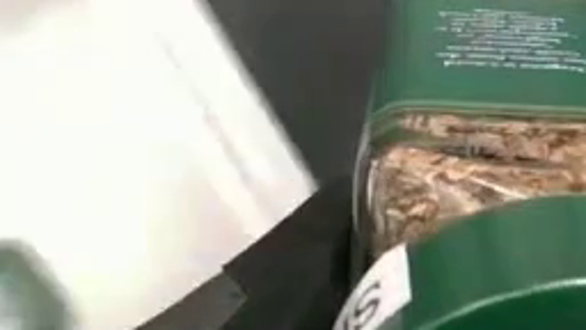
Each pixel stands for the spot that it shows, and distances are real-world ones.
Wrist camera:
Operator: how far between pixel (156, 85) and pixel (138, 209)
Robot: 0.048 metres
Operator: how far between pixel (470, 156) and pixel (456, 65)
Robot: 0.023 metres
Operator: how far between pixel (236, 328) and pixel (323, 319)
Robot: 0.014 metres
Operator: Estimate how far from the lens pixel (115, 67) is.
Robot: 0.284 metres
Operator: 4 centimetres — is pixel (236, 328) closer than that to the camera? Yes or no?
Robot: no
